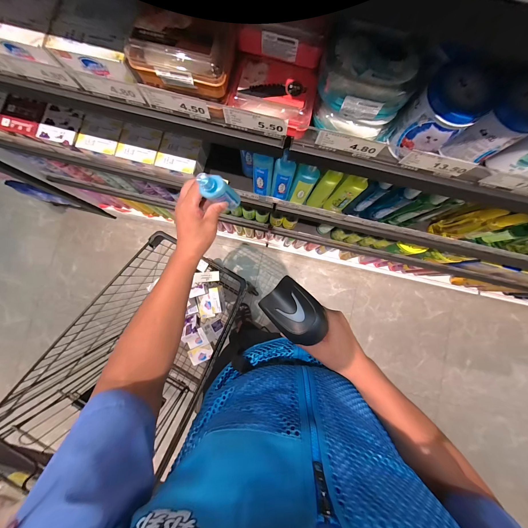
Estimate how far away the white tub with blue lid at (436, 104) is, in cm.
29.2
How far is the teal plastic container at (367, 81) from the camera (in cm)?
28.8
